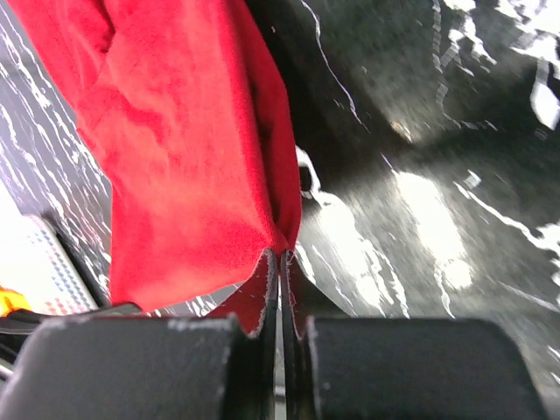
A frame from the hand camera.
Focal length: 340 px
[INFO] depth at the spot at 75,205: 0.487 m
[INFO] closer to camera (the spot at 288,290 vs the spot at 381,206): The spot at 288,290
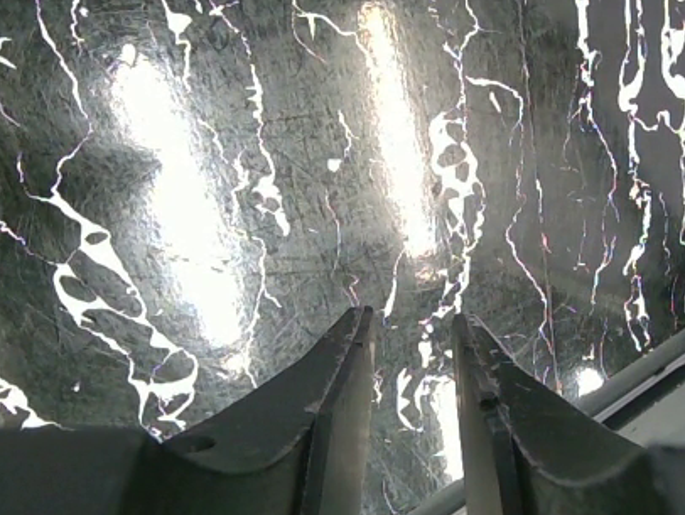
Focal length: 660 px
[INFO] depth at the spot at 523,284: 0.355 m
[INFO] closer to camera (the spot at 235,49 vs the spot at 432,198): The spot at 235,49
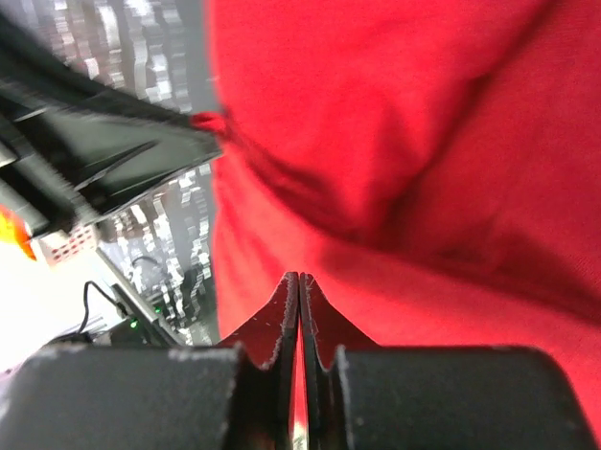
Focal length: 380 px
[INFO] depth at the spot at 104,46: 0.297 m
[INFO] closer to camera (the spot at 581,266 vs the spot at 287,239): The spot at 581,266
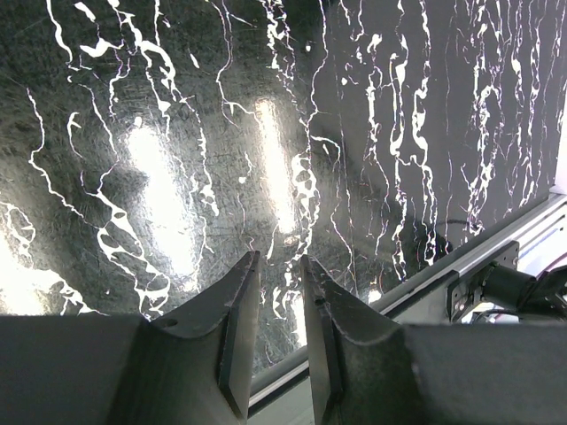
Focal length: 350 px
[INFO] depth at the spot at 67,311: 0.236 m
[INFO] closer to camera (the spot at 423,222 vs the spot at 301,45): The spot at 301,45
